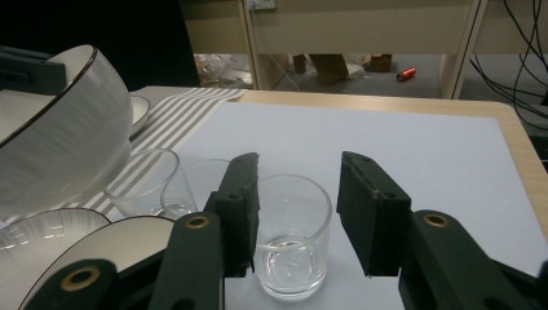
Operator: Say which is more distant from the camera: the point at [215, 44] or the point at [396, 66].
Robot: the point at [396, 66]
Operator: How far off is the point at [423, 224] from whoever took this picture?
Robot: 0.2 ft
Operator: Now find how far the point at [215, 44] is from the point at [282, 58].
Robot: 1.8 ft
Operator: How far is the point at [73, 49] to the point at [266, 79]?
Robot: 6.3 ft
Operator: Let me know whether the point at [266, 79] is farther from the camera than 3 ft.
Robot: yes
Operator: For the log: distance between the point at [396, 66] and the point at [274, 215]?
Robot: 7.6 ft
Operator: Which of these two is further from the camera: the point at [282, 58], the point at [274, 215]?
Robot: the point at [282, 58]
